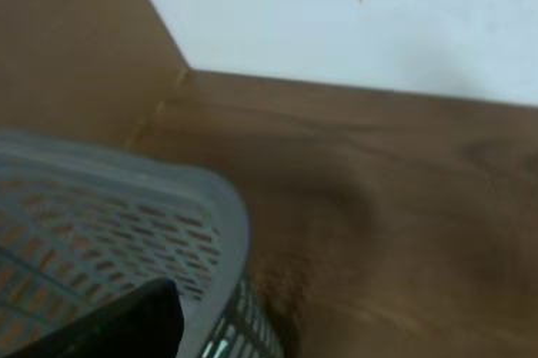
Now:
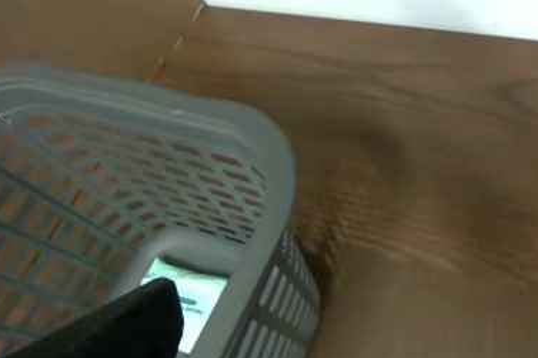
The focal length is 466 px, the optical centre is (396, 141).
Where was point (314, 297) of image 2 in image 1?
[276, 357]
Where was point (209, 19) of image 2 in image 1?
[192, 82]
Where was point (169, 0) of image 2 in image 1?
[153, 65]
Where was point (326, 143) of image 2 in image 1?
[298, 202]
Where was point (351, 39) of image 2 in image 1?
[327, 101]
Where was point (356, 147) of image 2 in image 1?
[327, 206]
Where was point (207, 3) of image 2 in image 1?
[191, 67]
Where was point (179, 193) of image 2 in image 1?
[146, 252]
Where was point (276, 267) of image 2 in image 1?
[232, 324]
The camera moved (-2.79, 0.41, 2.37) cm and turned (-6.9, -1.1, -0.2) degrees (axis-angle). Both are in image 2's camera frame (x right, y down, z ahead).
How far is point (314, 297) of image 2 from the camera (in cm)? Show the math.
Match in image 1: (276, 357)
Lens distortion: small
With the camera's turn undone = (276, 357) rotated by (6.9, 1.1, 0.2) degrees = (290, 291)
Shift in x = 290 - 314 = -24 px
Pixels from centre = 290 - 396 = -106 px
Depth = (focal length * move right - pixels from centre * move ahead) / shift = (466 * (-2.79) - (-106) * 2.37) / (-24) = (-1300.14 - (-251.22)) / (-24) = -1048.92 / (-24) = 43.7 cm
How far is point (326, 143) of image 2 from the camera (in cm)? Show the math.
Match in image 1: (298, 202)
Lens distortion: small
With the camera's turn undone = (298, 202) rotated by (6.9, 1.1, 0.2) degrees = (308, 145)
Shift in x = 308 - 326 = -18 px
Pixels from centre = 308 - 396 = -88 px
Depth = (focal length * move right - pixels from centre * move ahead) / shift = (466 * (-2.79) - (-88) * 2.37) / (-18) = (-1300.14 - (-208.56)) / (-18) = -1091.58 / (-18) = 60.6 cm
